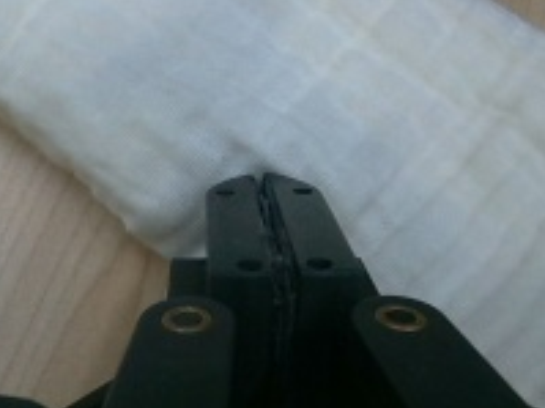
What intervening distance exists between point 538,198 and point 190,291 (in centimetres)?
6.4

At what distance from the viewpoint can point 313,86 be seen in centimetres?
10.8

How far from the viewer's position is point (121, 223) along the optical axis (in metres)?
0.11

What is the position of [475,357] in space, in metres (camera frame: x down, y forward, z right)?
(0.017, 0.066, 0.022)

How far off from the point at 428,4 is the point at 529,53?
0.070 ft

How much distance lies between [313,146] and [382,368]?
0.05m

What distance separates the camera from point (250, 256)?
8.0cm

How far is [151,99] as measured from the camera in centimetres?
10.2

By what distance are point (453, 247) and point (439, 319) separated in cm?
3.3

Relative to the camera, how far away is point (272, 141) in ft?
0.34

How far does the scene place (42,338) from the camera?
102 millimetres

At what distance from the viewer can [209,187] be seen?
3.94 inches

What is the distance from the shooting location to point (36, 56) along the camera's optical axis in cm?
11.4

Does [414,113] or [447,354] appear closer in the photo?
[447,354]

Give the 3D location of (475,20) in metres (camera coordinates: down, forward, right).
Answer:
(-0.035, 0.120, 0.038)

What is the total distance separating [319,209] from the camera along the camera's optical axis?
94 millimetres

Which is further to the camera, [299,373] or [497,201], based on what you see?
[497,201]

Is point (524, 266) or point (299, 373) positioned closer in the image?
point (299, 373)

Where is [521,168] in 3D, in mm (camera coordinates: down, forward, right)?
(-6, 110, 44)

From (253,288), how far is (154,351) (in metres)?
0.02
